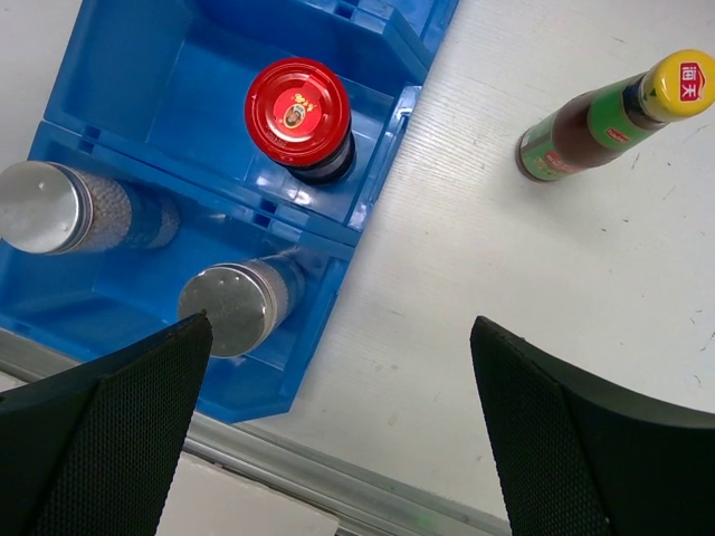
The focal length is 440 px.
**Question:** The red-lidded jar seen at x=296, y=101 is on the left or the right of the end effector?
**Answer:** Left.

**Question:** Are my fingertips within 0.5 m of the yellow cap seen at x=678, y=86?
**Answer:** Yes.

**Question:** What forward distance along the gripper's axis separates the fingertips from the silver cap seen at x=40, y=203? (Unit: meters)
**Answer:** 0.118 m.

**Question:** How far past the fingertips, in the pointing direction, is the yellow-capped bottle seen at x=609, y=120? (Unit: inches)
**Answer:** 6.1 in.

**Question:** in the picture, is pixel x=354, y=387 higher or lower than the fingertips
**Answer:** Lower.

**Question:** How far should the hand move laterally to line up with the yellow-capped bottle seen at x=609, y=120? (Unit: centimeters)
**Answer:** Right: 15.6 cm.

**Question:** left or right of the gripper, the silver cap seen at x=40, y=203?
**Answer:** Left.

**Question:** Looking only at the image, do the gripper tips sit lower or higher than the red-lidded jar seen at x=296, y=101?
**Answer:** Lower.

